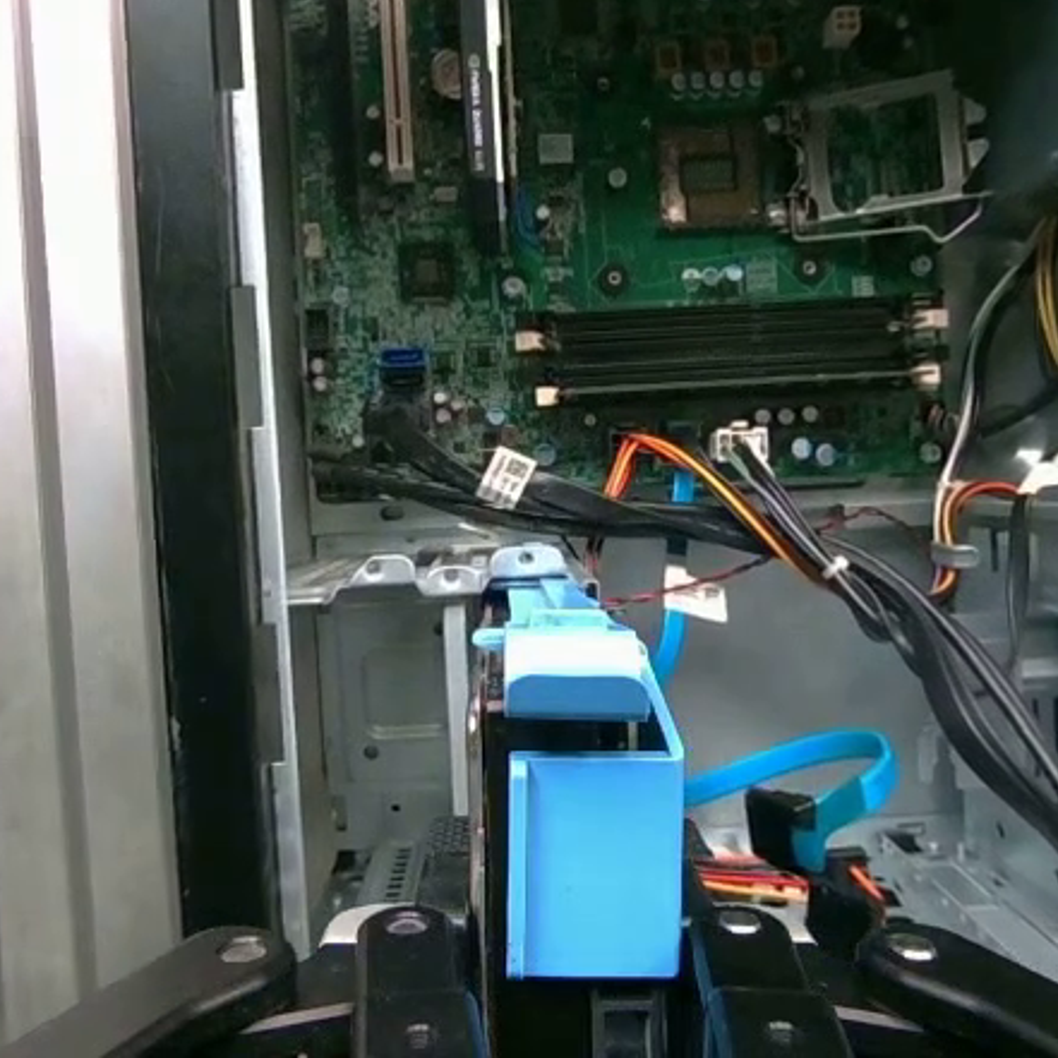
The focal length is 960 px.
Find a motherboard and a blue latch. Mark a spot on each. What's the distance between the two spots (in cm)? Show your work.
Motherboard: pixel (636, 159), depth ≈ 36.3 cm
Blue latch: pixel (593, 816), depth ≈ 11.1 cm
Gap in the image plane ≈ 17.1 cm
Depth gap = 36.3 - 11.1 = 25.2 cm
Straight-line distance = sqrt(gap in the image plane^2 + depth gap^2) = sqrt(17.1^2 + 25.2^2) = 30.5 cm
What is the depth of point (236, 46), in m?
0.213
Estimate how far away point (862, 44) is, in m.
0.356
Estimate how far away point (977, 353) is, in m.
0.359
